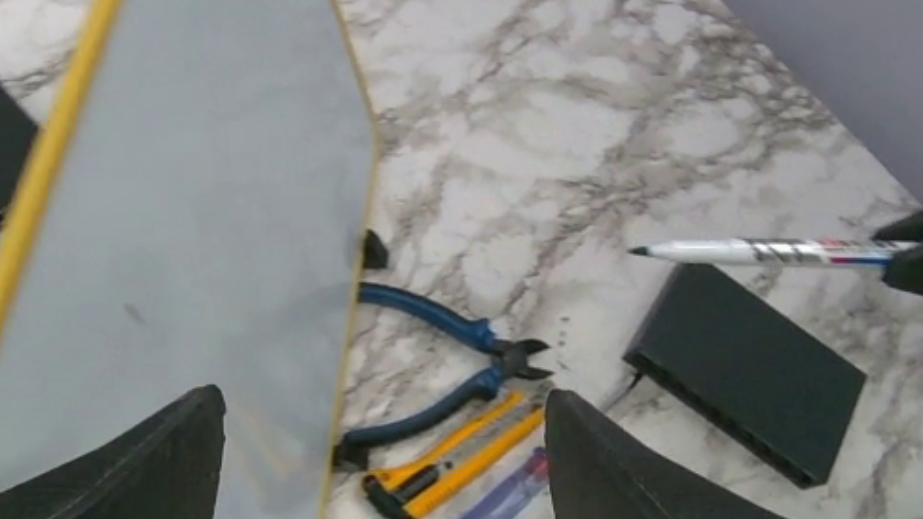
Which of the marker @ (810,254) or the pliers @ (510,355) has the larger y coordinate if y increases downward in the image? the pliers
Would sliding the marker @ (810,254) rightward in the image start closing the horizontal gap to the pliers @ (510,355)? no
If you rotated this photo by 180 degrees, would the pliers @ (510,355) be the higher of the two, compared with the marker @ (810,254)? yes
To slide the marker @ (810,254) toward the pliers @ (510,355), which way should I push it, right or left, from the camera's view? left
